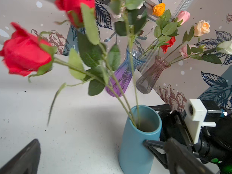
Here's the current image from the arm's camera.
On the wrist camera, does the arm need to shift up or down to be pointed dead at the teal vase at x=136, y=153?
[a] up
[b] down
b
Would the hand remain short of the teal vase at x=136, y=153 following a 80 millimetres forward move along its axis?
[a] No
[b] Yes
b
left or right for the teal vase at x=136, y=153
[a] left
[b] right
b
